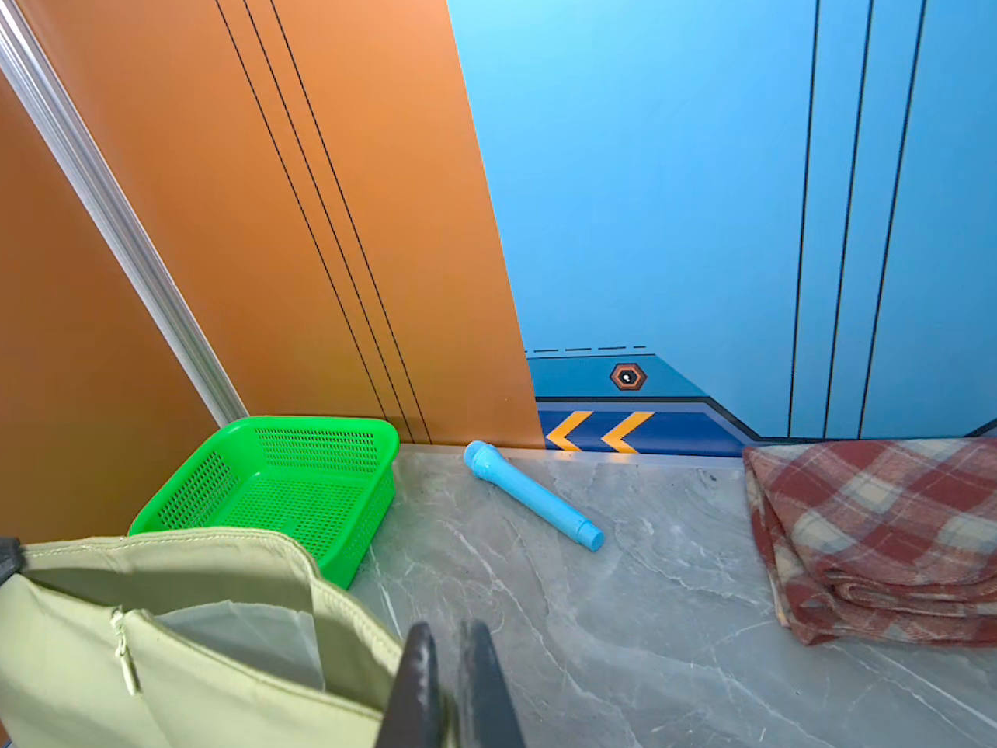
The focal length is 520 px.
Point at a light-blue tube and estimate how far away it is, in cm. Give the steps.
Pixel: (491, 467)
Opposite edges: (466, 447), (598, 548)
Span in pixels = √((598 - 466)² + (548 - 447)²) = 166 px
True span ≈ 22.6 cm
Distance from the camera = focal length × true span / span in pixels = 520 × 22.6 / 166 = 70.8 cm
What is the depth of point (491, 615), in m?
0.604
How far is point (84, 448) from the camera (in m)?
0.796
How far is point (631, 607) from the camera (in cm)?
56.8
